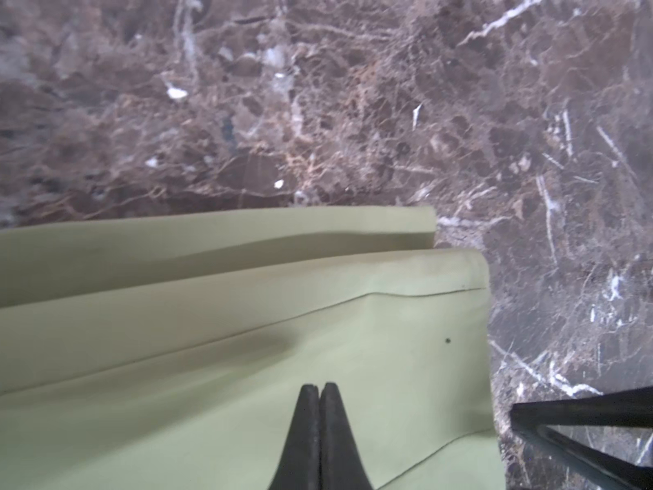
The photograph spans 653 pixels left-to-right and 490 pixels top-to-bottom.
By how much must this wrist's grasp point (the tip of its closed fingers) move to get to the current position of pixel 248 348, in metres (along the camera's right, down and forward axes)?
(-0.028, -0.011, 0.017)

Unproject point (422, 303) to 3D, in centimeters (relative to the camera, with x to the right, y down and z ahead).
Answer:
(5.0, 2.9, 14.7)

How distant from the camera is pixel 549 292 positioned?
0.227m

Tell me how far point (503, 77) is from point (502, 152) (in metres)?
0.055

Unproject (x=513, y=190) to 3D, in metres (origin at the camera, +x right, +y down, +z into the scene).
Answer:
(0.142, -0.039, 0.214)

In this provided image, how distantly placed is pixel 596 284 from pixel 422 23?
0.858 ft

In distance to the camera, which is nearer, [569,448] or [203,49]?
[203,49]

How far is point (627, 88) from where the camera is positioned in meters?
0.300

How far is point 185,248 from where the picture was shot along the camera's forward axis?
0.110m

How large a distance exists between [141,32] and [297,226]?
10.1 cm

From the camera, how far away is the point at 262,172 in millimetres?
133

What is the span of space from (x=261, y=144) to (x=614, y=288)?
347 mm

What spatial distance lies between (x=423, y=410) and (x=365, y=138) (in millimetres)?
144

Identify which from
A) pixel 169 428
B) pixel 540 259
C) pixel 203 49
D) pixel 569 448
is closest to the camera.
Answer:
pixel 169 428

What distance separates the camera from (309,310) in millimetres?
120

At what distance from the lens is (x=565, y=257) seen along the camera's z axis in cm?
23.9

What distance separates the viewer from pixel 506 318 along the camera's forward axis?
0.203 m

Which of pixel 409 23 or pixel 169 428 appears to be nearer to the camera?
pixel 169 428

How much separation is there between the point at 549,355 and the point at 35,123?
33.5 centimetres

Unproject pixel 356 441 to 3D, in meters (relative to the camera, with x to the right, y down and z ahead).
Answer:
(0.015, 0.089, 0.134)

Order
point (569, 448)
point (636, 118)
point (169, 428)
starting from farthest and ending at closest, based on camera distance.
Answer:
point (636, 118) > point (569, 448) > point (169, 428)

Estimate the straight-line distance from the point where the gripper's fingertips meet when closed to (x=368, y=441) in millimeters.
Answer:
64

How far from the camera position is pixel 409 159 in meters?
0.172

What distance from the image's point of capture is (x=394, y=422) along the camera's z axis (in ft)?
0.469

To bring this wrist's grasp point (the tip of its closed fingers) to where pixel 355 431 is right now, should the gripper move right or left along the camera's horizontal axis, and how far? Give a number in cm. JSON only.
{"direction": "right", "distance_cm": 1.8}

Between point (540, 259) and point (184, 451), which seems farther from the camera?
point (540, 259)

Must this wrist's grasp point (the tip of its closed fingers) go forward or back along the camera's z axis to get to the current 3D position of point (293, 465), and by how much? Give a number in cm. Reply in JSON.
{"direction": "back", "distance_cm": 3.1}
